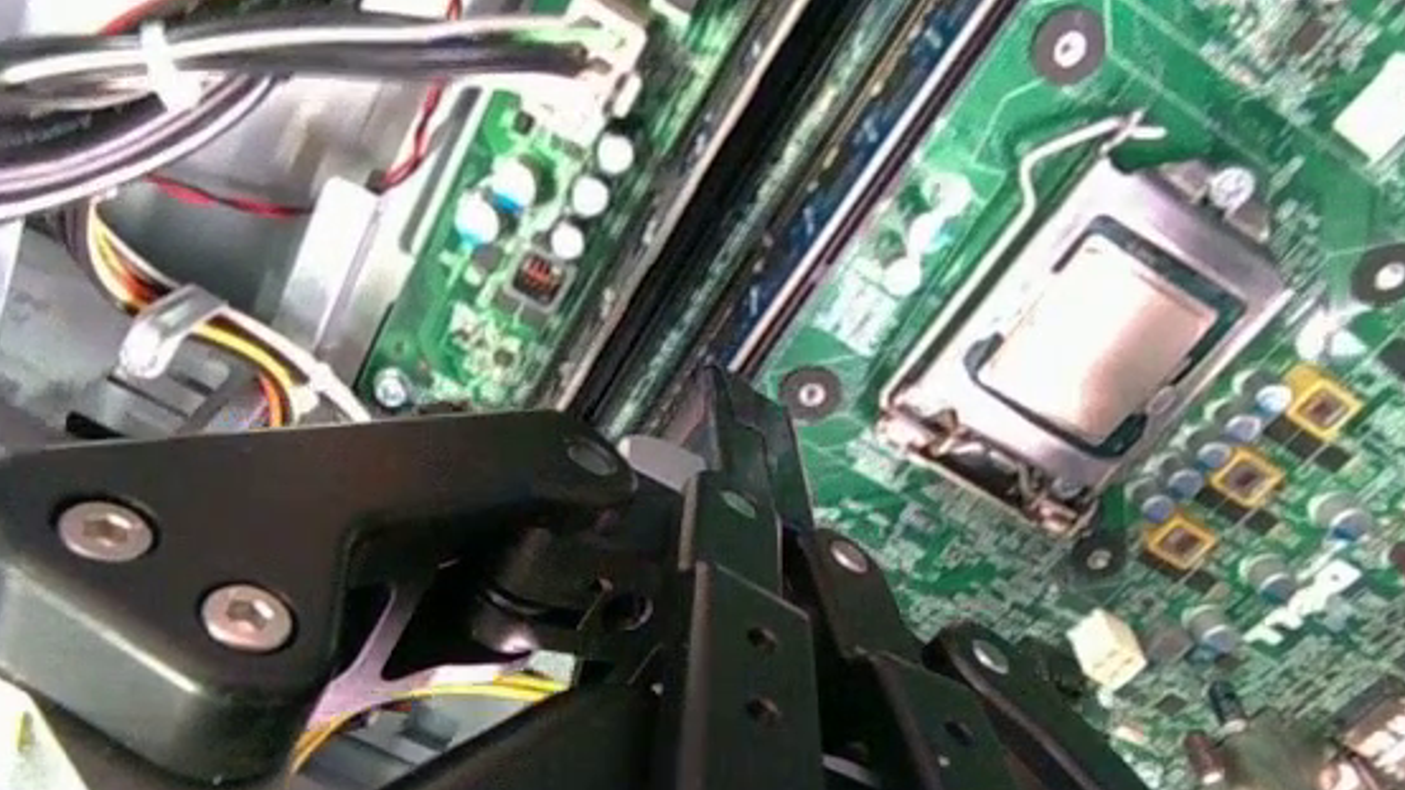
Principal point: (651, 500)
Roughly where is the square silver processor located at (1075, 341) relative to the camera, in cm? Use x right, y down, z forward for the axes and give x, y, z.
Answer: (7.8, -2.9, 18.6)
